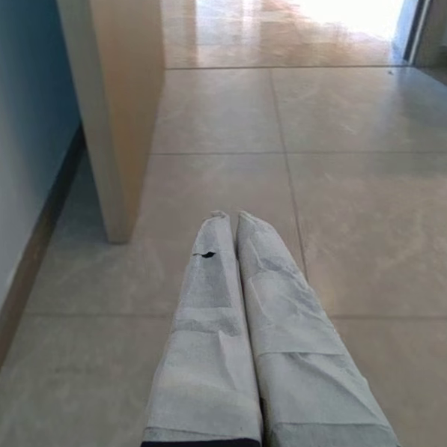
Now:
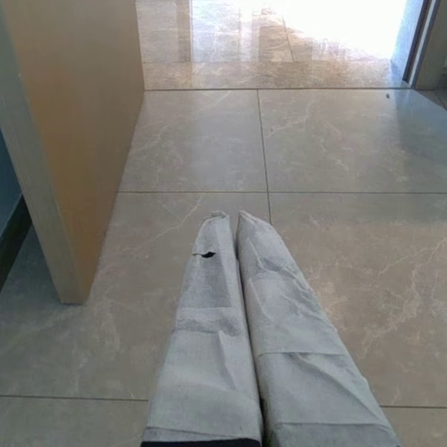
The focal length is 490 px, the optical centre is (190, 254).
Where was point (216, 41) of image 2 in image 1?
[228, 26]
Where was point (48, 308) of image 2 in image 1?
[97, 246]
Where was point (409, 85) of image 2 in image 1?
[409, 63]
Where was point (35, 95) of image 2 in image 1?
[102, 47]
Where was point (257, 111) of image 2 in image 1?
[270, 86]
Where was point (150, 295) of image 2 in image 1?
[186, 235]
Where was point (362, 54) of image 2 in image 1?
[365, 36]
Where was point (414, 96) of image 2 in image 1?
[414, 72]
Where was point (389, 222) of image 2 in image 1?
[395, 176]
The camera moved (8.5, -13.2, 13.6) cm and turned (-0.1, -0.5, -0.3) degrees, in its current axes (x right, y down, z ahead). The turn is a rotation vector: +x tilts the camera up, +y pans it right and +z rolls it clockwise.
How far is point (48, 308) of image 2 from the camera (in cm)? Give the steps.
In image 1: (97, 246)
Lens distortion: small
Corrected for the turn = (97, 246) rotated by (0.1, 0.5, 0.3) degrees = (101, 245)
Disparity in y = 245 − 308 = -63 px
Pixels from centre = 245 − 254 = -9 px
Depth = (focal length × move down − pixels from centre × move ahead) / disparity = (490 × (-13.2) − (-9) × 13.6) / (-63) = (-6468 − (-122.4)) / (-63) = -6345.6 / (-63) = 100.7 cm
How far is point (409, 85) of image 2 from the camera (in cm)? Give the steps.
In image 1: (409, 63)
Lens distortion: small
Corrected for the turn = (409, 63) rotated by (0.1, 0.5, 0.3) degrees = (415, 62)
Disparity in y = 62 − 85 = -23 px
Pixels from centre = 62 − 254 = -192 px
Depth = (focal length × move down − pixels from centre × move ahead) / disparity = (490 × (-13.2) − (-192) × 13.6) / (-23) = (-6468 − (-2611.2)) / (-23) = -3856.8 / (-23) = 167.7 cm
